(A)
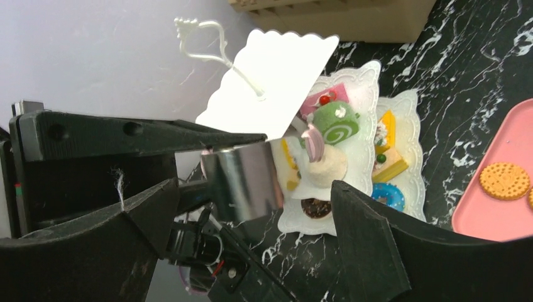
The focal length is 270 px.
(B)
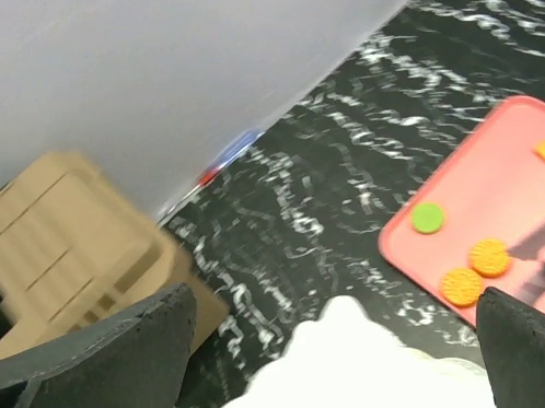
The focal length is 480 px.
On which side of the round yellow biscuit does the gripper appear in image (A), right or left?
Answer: Left
